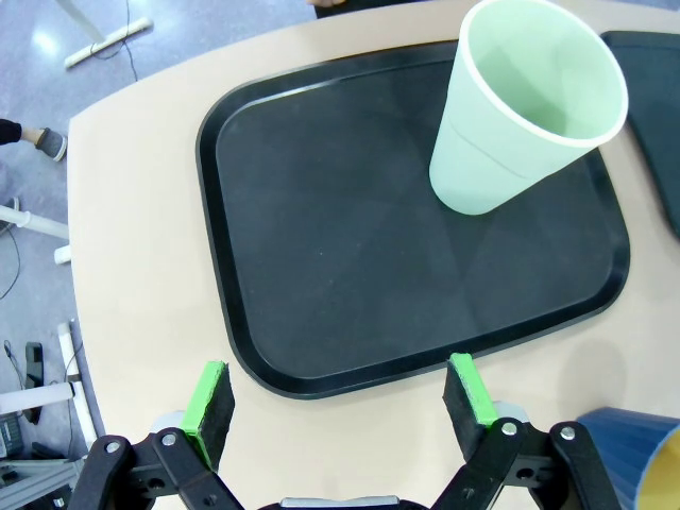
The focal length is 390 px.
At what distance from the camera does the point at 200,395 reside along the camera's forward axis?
0.112 m

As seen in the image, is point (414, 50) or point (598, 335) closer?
point (598, 335)

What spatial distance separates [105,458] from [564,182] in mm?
357

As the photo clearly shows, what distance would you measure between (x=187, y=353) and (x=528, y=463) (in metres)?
0.273

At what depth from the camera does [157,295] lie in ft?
0.988

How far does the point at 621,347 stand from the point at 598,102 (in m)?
0.228

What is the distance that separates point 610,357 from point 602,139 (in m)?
0.233

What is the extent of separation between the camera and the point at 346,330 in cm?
28.6

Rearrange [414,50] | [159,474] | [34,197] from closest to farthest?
[159,474], [414,50], [34,197]

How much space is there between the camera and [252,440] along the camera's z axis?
28.1 centimetres

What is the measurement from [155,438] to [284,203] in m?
0.232

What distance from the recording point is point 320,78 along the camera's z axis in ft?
1.026

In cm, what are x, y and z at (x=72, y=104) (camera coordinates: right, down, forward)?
(-123.1, -72.8, 136.6)

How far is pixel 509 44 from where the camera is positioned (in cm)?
17.9

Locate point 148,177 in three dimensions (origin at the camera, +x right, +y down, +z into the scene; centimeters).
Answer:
(-17.4, -7.7, 31.6)

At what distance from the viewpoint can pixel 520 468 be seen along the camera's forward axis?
8.8cm

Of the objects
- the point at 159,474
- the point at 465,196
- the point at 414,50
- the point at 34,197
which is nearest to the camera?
the point at 159,474

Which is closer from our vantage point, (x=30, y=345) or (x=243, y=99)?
(x=243, y=99)

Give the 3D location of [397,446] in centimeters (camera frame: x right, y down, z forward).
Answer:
(4.6, 14.4, 27.5)

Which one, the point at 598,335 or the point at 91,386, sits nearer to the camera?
the point at 598,335

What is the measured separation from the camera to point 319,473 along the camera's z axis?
275mm

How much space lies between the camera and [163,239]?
1.009 ft

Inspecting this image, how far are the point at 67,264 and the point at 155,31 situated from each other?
1.090 metres
